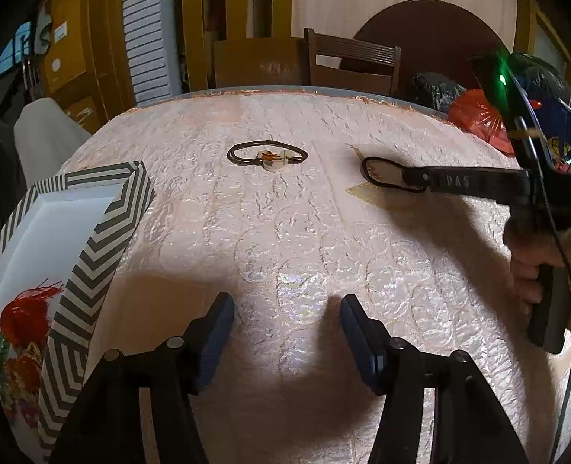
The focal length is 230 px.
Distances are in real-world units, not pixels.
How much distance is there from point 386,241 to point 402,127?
26.3cm

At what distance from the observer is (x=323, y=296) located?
0.13 m

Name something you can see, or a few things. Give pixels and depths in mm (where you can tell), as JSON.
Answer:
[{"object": "red bag", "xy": [478, 116]}, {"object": "orange charm", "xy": [268, 157], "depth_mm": 213}, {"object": "pink textured cloth", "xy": [288, 231], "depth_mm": 157}, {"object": "black cord bracelet", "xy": [385, 173]}, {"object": "striped box", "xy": [102, 246], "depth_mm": 112}]

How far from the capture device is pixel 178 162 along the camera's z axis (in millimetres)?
219

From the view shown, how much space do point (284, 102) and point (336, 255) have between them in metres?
0.32

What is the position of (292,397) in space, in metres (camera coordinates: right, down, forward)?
(0.003, 0.079, 0.088)

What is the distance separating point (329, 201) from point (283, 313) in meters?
0.10

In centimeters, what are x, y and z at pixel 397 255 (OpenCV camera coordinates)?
(7.9, 1.6, 14.7)

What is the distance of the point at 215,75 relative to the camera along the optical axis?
2.365ft

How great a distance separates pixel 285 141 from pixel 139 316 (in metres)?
0.22

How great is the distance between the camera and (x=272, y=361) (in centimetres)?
10.1

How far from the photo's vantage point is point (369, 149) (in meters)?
0.25

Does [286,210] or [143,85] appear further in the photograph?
[143,85]

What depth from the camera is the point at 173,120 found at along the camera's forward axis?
0.31 metres

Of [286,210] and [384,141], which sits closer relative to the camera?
[286,210]

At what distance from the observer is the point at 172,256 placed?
0.459 feet

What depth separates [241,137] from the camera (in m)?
0.25

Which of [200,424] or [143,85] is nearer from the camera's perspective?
[200,424]
